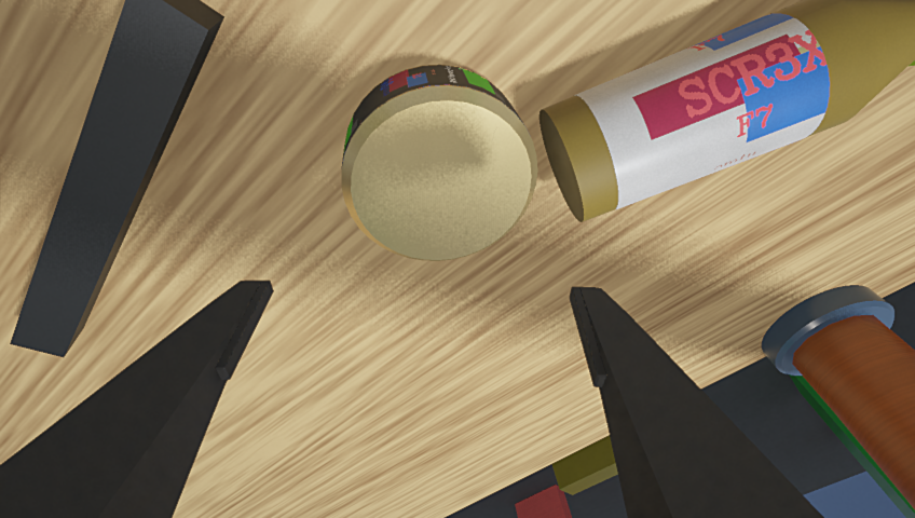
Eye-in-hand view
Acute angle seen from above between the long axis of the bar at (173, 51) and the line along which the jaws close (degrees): 52
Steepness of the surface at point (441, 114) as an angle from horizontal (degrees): 0
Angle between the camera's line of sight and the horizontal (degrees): 49
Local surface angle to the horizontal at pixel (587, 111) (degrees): 73
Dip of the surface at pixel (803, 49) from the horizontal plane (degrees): 50
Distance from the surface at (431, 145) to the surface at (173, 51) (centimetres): 9.4
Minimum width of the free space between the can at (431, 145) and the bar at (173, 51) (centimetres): 5.7
